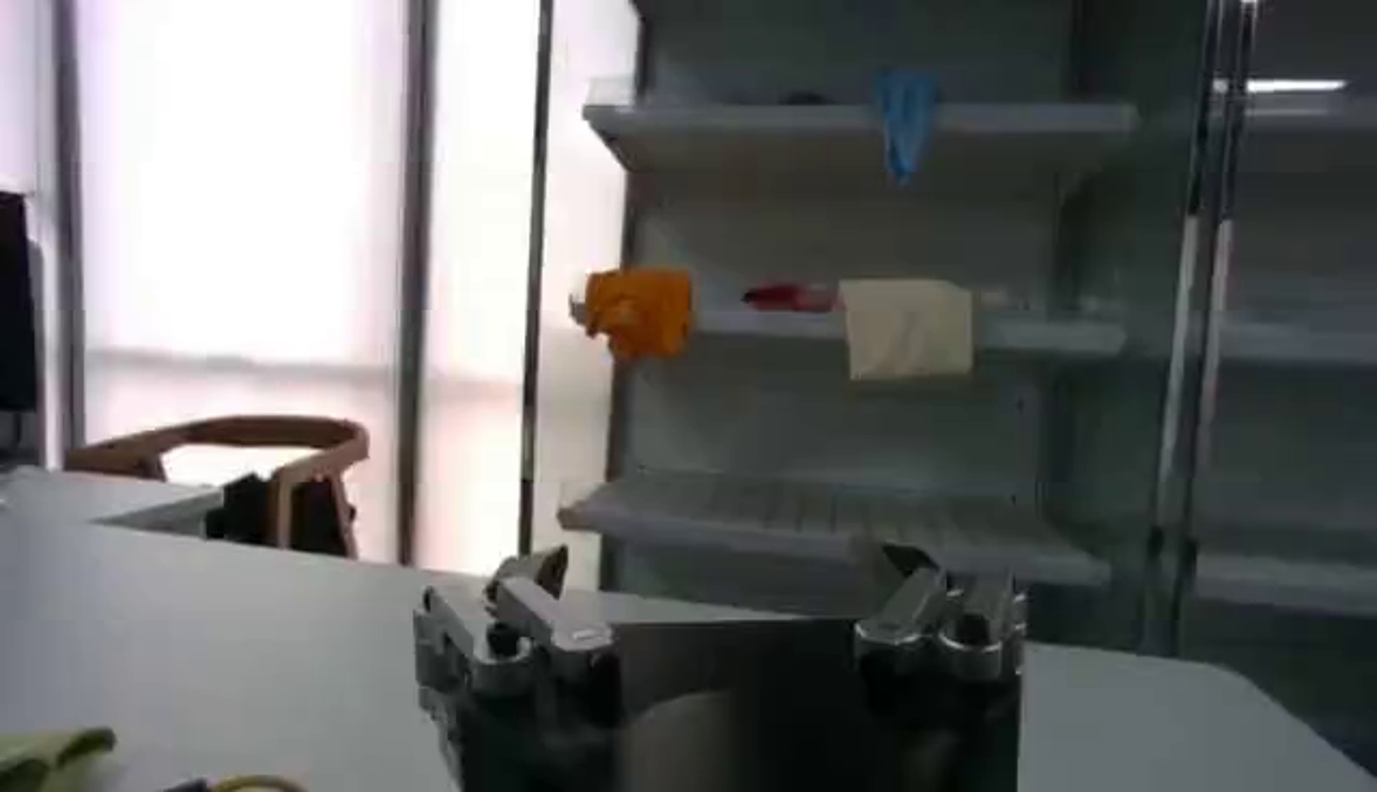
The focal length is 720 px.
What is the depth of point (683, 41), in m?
1.561
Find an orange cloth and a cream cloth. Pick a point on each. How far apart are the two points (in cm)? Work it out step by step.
Orange cloth: pixel (637, 300), depth ~ 118.5 cm
Cream cloth: pixel (911, 334), depth ~ 111.9 cm
Offset in the image plane ~ 43.9 cm
Depth offset = 118.5 - 111.9 = 6.6 cm
Distance = sqrt(offset in the image plane**2 + depth offset**2) = sqrt(43.9**2 + 6.6**2) = 44.4 cm
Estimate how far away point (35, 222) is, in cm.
218.2
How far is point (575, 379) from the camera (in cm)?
181.3
